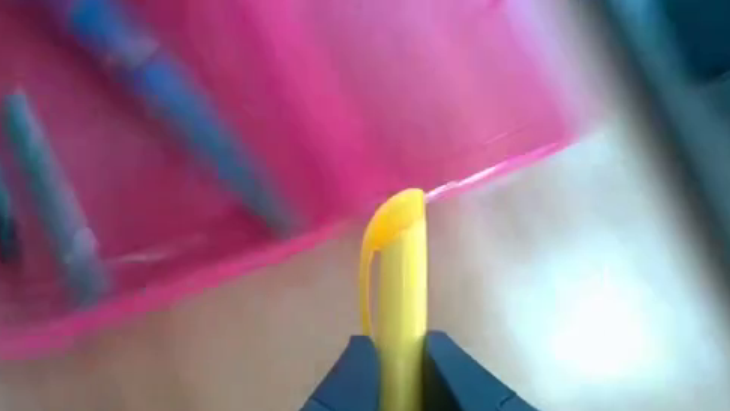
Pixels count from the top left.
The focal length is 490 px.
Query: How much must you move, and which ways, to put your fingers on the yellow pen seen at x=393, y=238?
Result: Left by 0.001 m, up by 0.027 m, forward by 0.000 m.
